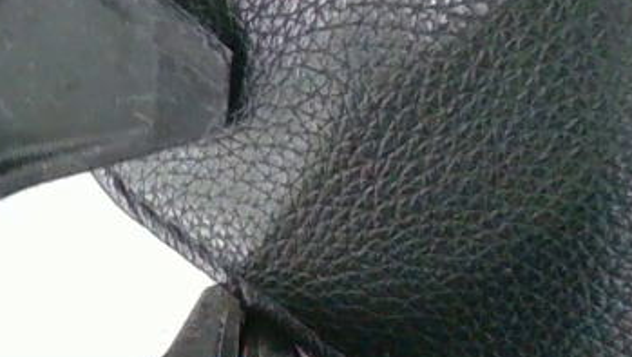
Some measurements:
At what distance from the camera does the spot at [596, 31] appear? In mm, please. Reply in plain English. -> Close to 114 mm.
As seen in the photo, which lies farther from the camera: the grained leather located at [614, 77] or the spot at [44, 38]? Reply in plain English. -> Probably the grained leather located at [614, 77].
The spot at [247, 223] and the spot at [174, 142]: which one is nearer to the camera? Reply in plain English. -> I'd say the spot at [174, 142].
